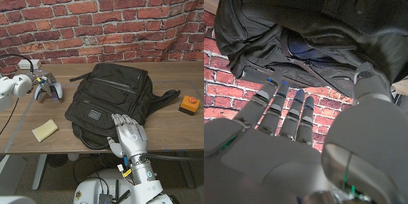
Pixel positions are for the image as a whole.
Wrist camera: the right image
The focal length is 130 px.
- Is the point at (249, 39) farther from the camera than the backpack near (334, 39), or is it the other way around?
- My answer is the point at (249, 39).
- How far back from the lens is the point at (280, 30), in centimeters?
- Its depth is about 20.1 cm.
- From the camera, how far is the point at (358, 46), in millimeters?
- Somewhere near 147 mm.
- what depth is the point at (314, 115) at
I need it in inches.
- I'd estimate 38.7 in.
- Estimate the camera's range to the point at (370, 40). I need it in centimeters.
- Estimated at 15.2 cm.
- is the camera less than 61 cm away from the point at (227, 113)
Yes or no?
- no
